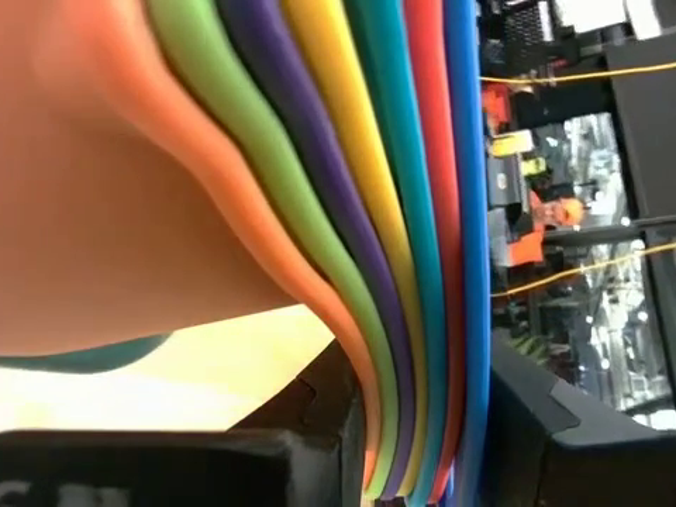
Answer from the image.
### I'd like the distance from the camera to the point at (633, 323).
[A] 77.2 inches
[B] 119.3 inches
[B] 119.3 inches

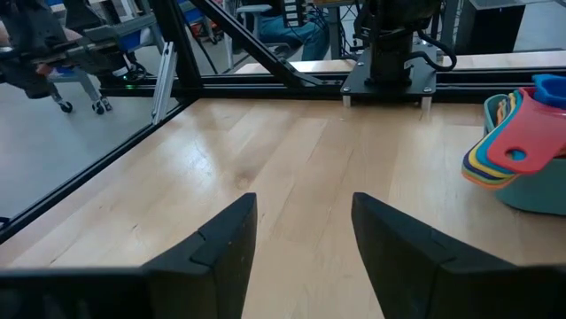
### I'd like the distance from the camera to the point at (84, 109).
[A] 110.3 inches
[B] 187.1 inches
[A] 110.3 inches

